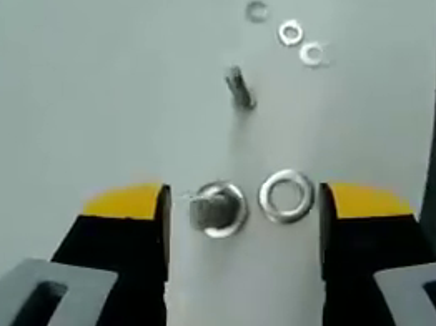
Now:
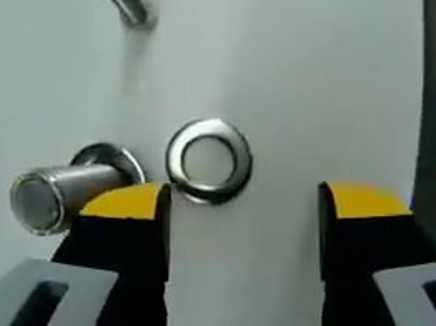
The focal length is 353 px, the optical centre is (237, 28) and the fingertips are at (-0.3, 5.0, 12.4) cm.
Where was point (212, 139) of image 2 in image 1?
[288, 181]
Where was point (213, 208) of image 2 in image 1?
[282, 228]
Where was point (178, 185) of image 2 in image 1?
[264, 210]
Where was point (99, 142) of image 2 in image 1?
[216, 180]
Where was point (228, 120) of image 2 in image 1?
[300, 170]
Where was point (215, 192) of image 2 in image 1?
[288, 216]
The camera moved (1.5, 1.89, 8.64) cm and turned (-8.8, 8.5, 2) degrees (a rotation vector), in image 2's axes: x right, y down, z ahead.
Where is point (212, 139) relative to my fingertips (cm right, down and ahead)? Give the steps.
Match in image 1: (288, 181)
Lens distortion: too large to triangulate
Depth by eye ~ 14.6 cm
Right of the camera ~ -1.1 cm
Down from the camera ~ 4.8 cm
From the fingertips = (right, down, depth) - fingertips = (-1.1, 4.8, 14.6) - (-0.3, 5.0, 12.4) = (-0.8, -0.2, 2.2) cm
Between the fingers? no
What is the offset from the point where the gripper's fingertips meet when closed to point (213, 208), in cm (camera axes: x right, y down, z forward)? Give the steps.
Match in image 1: (282, 228)
Lens distortion: too large to triangulate
Depth by eye ~ 13.6 cm
Right of the camera ~ -1.0 cm
Down from the camera ~ 7.7 cm
From the fingertips = (right, down, depth) - fingertips = (-1.0, 7.7, 13.6) - (-0.3, 5.0, 12.4) = (-0.7, 2.7, 1.2) cm
Between the fingers? no
